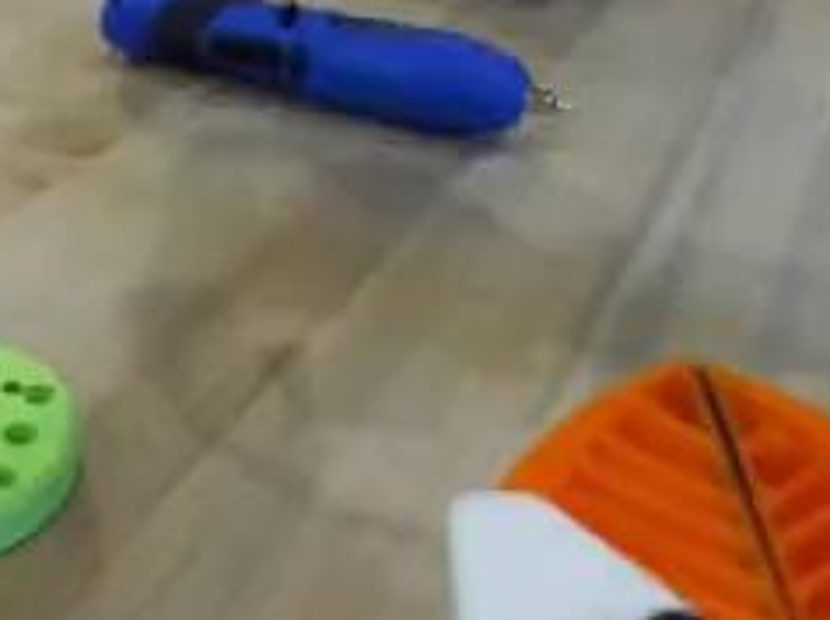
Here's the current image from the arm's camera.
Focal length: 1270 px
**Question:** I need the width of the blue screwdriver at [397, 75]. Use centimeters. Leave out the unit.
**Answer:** 4.2

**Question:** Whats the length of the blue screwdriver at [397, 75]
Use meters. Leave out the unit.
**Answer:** 0.232

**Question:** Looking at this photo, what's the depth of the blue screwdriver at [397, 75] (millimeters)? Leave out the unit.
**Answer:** 587

